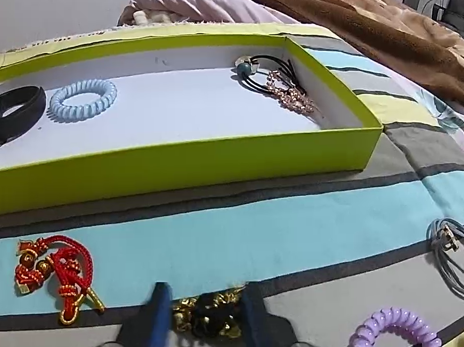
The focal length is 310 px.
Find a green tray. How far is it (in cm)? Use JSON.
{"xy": [158, 172], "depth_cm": 14.8}
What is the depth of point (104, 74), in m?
0.241
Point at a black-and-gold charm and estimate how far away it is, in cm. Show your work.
Position in the image: (209, 313)
Edge pixels: (208, 293), (210, 339)
Size in the image = sqrt((210 - 208)**2 + (339 - 293)**2) = 46 px
Actual size ~ 1.8 cm
Depth = focal length * actual size / size in the image = 310 * 1.8 / 46 = 12.1 cm
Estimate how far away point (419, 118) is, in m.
0.225
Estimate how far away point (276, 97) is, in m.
0.228
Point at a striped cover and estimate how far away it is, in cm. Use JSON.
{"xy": [260, 238], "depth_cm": 14.6}
